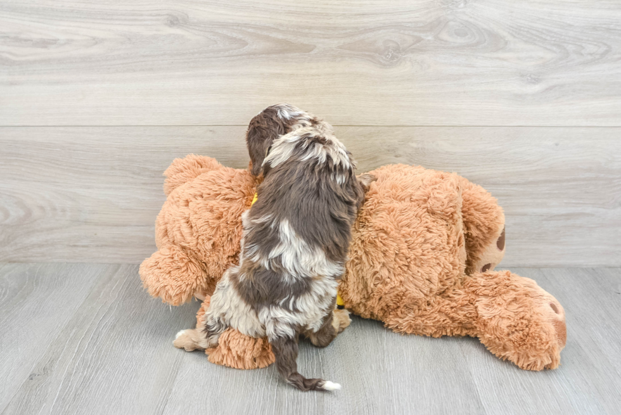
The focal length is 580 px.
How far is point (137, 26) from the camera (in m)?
0.82
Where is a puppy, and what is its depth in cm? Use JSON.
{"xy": [289, 241], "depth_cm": 67.7}
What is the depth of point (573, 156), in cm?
88.4
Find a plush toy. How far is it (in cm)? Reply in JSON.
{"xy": [384, 268], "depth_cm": 76.8}
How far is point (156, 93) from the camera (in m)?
0.85
